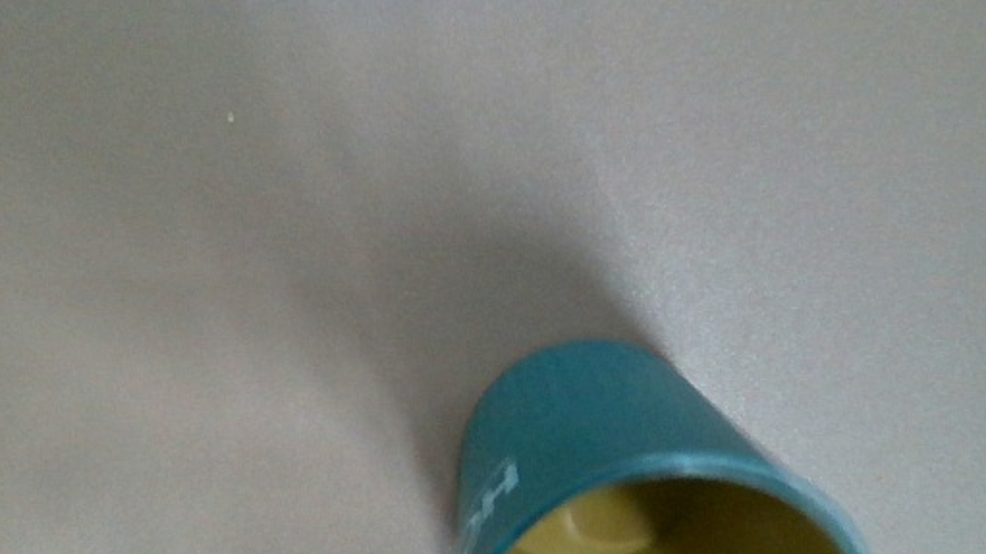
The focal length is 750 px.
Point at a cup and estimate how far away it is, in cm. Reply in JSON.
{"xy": [664, 547], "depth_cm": 22.6}
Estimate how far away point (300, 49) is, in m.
0.20
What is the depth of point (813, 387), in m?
0.23
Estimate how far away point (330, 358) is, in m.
0.21
